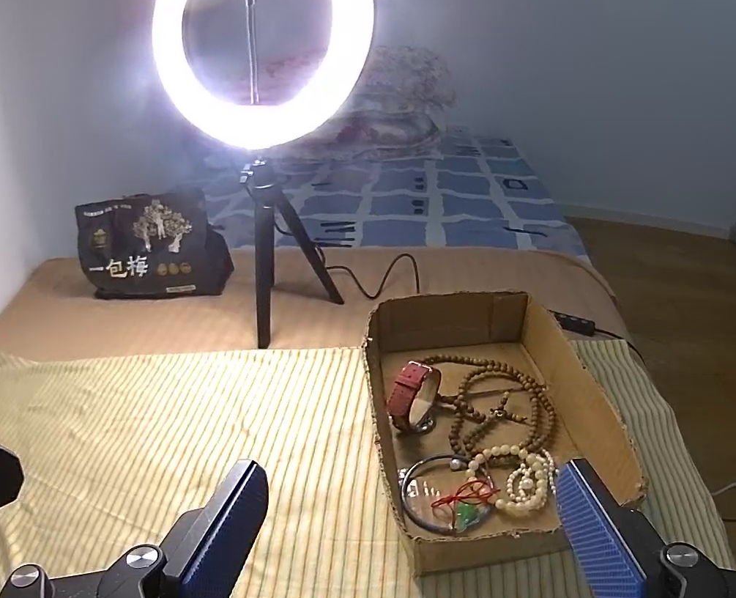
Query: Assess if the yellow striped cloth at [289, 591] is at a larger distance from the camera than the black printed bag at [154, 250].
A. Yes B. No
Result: B
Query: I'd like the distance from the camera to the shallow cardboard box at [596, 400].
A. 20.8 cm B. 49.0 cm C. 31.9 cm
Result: C
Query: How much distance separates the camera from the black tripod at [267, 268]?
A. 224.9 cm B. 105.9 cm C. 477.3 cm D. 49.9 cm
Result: D
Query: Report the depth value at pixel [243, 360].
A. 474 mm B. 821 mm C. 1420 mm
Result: A
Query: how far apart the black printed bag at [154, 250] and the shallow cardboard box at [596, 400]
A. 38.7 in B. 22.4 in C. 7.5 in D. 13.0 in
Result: B
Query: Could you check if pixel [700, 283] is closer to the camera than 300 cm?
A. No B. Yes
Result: B
